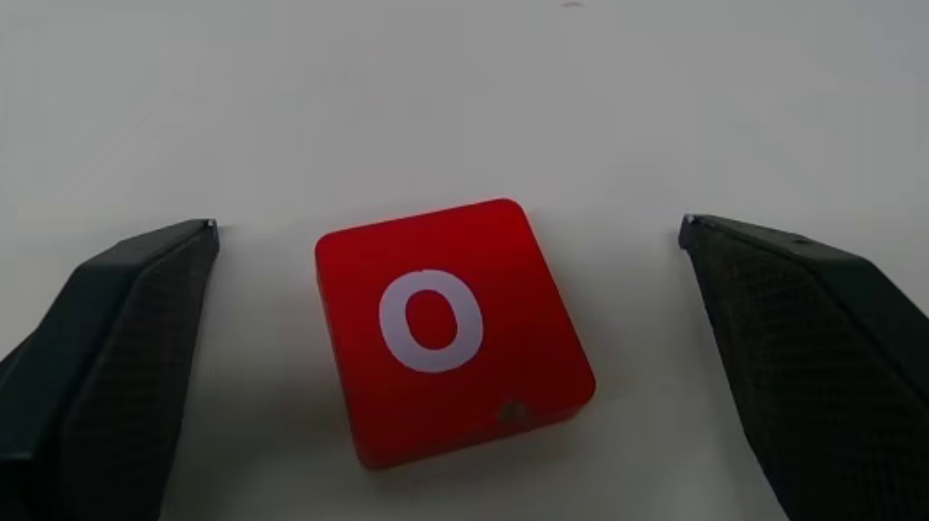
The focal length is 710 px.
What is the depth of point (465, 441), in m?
0.092
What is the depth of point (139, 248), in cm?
8.2
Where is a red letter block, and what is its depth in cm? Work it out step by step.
Position in the image: (456, 349)
Edges: (425, 215), (481, 439)
Size in the image = √((481 - 425)² + (439 - 215)²) = 231 px
Real size ≈ 3.2 cm
Depth = focal length · real size / size in the image = 710 · 3.2 / 231 = 9.8 cm
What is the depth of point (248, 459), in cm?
9.4
